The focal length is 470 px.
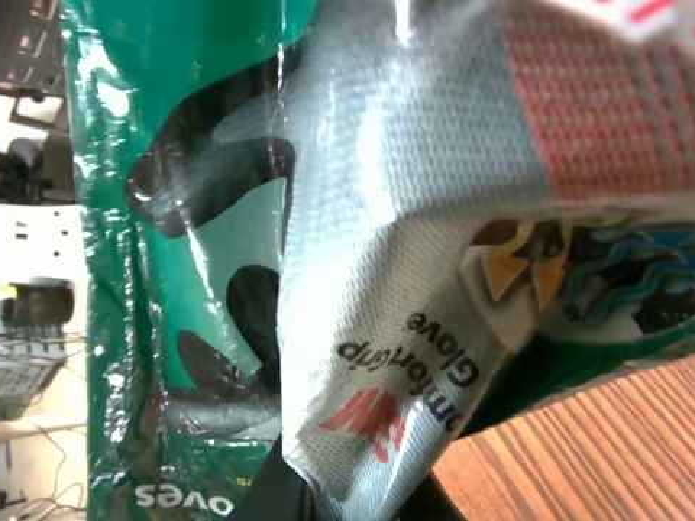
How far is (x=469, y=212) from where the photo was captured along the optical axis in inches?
2.53

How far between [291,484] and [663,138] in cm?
6.7

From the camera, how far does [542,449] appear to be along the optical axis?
32.5 cm

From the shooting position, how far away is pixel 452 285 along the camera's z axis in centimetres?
7.1

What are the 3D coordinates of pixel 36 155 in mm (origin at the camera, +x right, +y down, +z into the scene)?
(-1587, -537, 2382)

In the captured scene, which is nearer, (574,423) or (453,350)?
(453,350)

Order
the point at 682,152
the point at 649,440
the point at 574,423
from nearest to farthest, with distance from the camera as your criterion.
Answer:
the point at 682,152
the point at 649,440
the point at 574,423

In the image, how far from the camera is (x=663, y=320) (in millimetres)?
83

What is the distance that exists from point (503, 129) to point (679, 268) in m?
0.04

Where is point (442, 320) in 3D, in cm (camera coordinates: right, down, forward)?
(1.5, 0.9, 7.2)

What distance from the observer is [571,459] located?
312 millimetres

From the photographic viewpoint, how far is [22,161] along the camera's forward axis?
2.33 metres

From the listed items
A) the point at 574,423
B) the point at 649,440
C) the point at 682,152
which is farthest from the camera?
the point at 574,423

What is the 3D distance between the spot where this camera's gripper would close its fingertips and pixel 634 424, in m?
0.27

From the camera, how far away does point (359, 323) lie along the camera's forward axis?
0.233 feet

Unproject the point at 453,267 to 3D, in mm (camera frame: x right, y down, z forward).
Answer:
(16, 1, 69)

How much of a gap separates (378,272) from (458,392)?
0.02m

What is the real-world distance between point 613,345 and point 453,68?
0.06 metres

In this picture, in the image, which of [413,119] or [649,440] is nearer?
[413,119]

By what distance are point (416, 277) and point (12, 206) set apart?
0.41m

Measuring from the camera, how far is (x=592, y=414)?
30.6 cm

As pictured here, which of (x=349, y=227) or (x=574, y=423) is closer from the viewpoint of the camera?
(x=349, y=227)

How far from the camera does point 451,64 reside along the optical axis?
0.06 metres

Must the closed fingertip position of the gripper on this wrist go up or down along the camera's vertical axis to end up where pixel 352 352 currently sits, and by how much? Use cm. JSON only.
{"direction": "up", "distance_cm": 2.0}

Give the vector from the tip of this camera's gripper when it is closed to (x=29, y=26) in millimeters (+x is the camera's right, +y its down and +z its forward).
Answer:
(-268, -232, 297)

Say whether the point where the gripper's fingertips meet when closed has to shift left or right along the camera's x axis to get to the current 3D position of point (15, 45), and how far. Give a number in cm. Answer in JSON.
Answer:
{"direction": "left", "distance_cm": 28.4}
